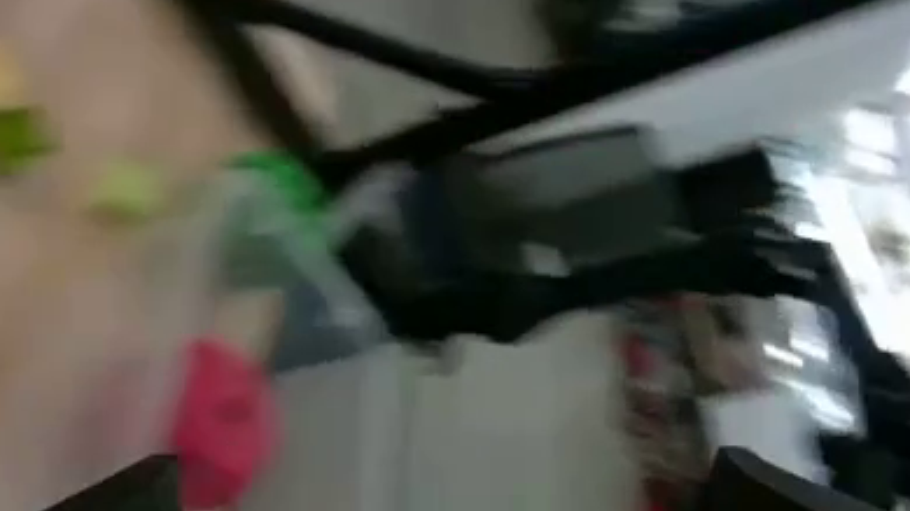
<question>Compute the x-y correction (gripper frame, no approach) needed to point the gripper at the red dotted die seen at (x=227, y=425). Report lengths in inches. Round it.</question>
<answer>4 to the left / 5 down</answer>
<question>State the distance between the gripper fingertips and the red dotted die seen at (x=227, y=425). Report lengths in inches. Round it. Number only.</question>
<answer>14</answer>
